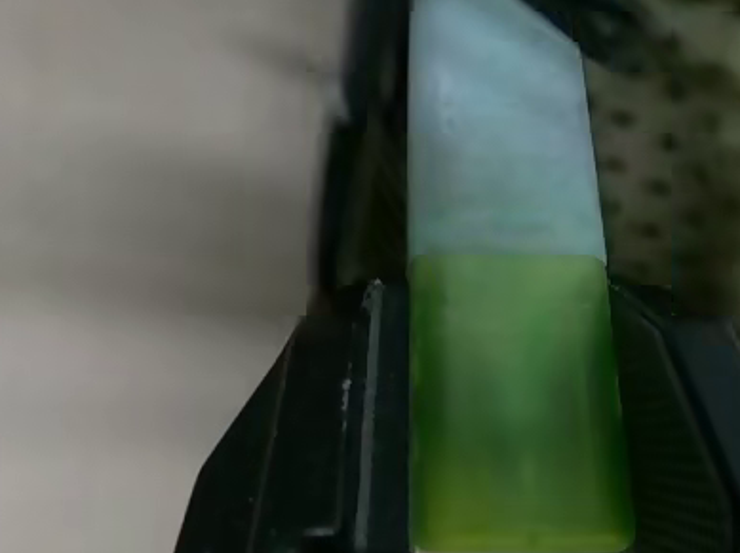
Q: 1.5 inches: is the highlighter at column 508, row 320 farther than that from the camera?
A: Yes
Q: In this image, which is closer: the point at column 721, row 75 or the point at column 609, row 377?
A: point at column 609, row 377
Q: Which of the point at column 341, row 428 and the point at column 463, row 86 is at the front, depth-wise?
A: point at column 341, row 428
Q: How far apart are the point at column 613, row 455 and the highlighter at column 508, row 320 in real space, point to point? (in inches) Digits only.
A: 0.8
